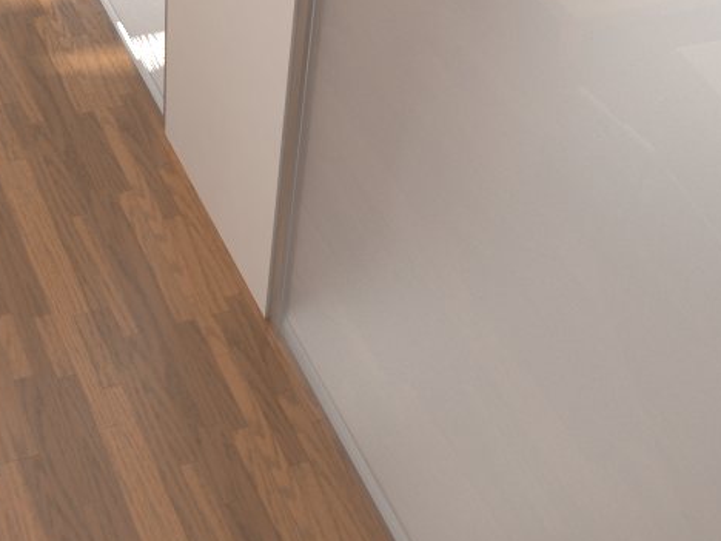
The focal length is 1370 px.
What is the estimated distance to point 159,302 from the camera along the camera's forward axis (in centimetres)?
319

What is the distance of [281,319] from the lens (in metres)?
3.14

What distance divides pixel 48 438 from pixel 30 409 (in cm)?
9

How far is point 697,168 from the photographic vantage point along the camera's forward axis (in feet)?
5.32

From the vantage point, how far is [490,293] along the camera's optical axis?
217cm

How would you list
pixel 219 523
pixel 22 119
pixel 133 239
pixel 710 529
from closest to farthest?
pixel 710 529 < pixel 219 523 < pixel 133 239 < pixel 22 119

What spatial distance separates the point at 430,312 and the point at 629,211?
26.5 inches

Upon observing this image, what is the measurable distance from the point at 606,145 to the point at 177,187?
6.11 ft

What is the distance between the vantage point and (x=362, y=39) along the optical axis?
2.37 meters

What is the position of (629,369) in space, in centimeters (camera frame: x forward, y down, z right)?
(186, 13, 35)

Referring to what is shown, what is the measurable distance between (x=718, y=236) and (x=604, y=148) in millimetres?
225

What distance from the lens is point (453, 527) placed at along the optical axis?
2.52m

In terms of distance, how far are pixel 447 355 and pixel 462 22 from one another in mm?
608

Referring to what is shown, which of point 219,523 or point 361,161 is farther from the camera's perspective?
point 219,523

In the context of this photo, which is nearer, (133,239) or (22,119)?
(133,239)

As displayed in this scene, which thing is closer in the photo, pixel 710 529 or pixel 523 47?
pixel 710 529

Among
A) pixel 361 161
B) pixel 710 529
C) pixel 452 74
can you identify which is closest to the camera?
pixel 710 529

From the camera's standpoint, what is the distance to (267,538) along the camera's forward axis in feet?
9.10

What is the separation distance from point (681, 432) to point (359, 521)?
1.17 metres

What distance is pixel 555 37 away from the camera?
5.98ft

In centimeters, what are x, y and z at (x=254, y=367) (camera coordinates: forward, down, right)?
(308, 22, -24)

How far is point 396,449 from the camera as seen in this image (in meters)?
2.68

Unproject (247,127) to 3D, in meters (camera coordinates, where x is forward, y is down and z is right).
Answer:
(2.98, -0.31, -0.25)
